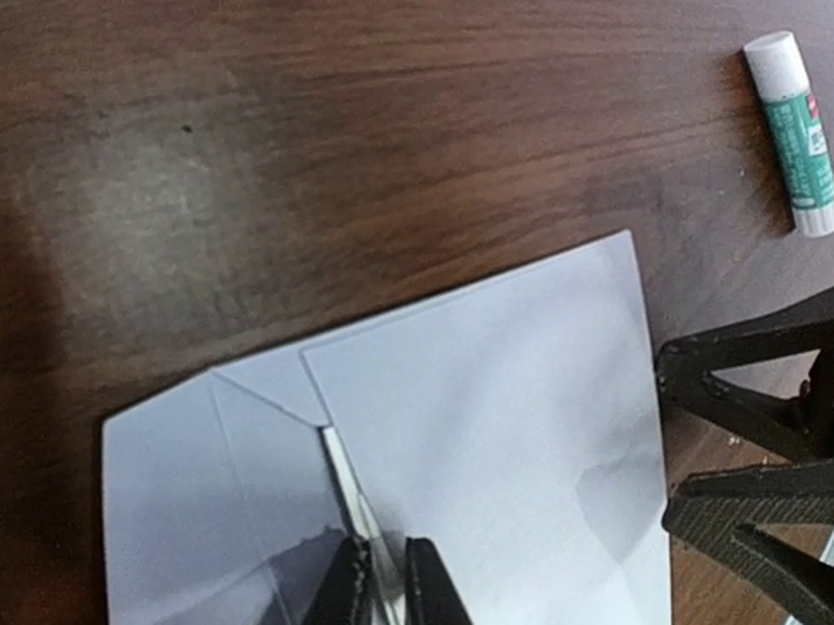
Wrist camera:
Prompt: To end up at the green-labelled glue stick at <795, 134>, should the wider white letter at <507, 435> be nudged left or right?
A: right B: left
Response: A: right

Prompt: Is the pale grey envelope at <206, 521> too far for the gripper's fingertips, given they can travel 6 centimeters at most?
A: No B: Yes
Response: A: No

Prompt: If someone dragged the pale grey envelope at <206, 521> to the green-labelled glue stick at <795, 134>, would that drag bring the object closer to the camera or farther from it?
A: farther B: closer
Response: A: farther

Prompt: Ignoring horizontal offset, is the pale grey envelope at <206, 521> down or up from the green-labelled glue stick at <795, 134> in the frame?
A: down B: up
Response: A: down

